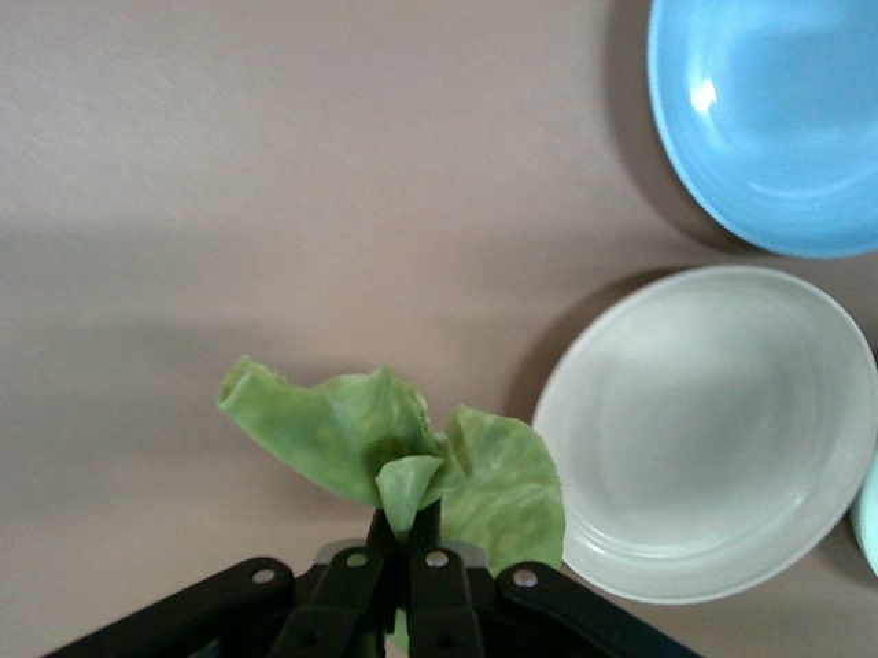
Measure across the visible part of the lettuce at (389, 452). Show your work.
True size ≈ 10.2 cm
Edge pixels: (221, 386), (563, 522)
Apparent size = √((563 - 221)² + (522 - 386)²) = 368 px
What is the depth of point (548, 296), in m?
0.28
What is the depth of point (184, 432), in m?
0.28
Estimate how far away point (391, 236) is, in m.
0.26
